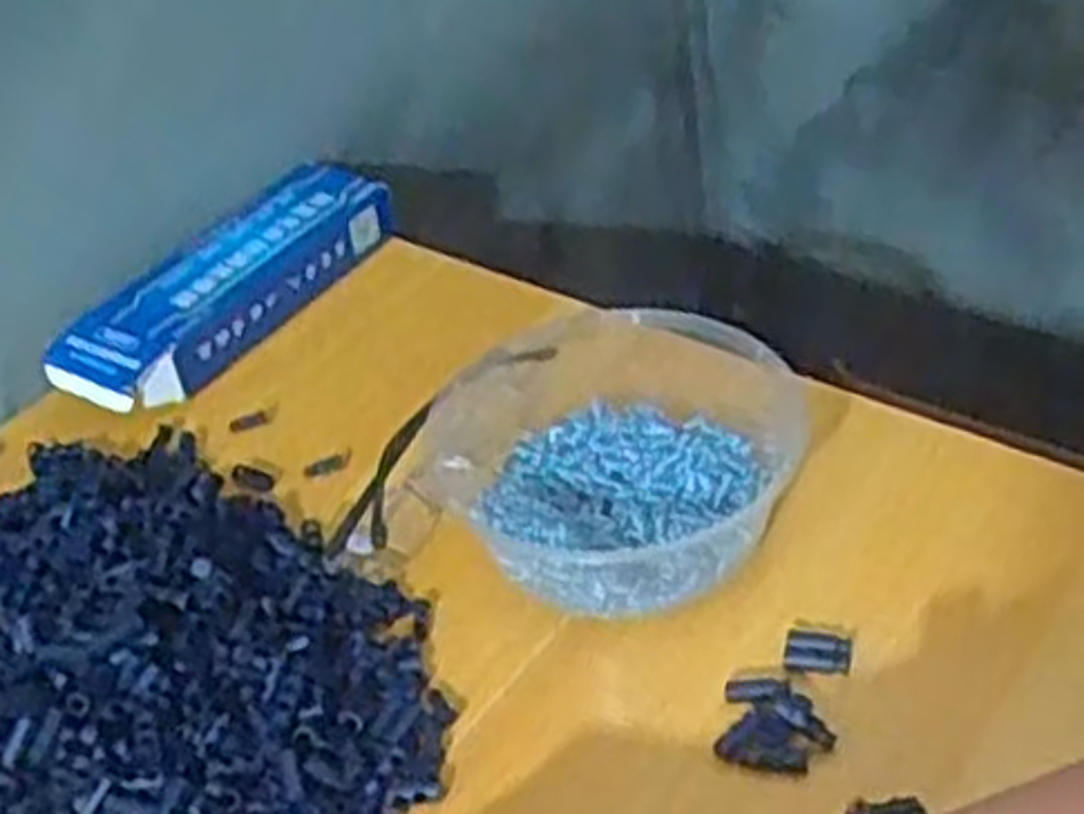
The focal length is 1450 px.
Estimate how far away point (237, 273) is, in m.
0.67
